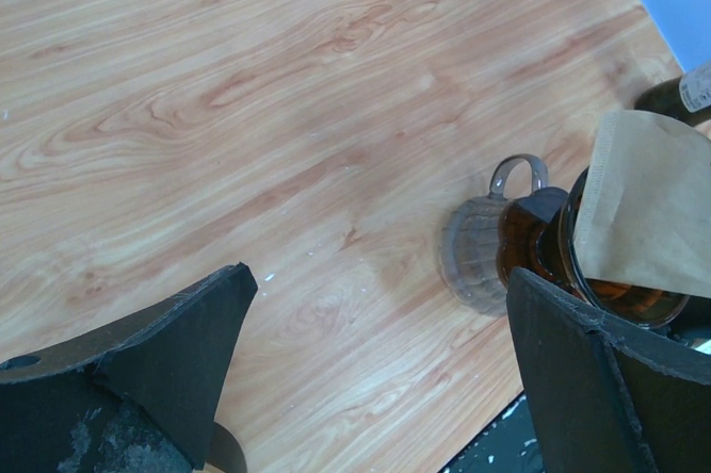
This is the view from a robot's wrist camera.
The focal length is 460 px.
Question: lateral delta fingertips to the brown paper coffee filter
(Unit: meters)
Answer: Right 0.165 m.

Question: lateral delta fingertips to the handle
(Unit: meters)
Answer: Right 0.148 m.

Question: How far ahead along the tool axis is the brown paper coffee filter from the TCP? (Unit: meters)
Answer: 0.073 m.

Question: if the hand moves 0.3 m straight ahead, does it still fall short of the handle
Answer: No.

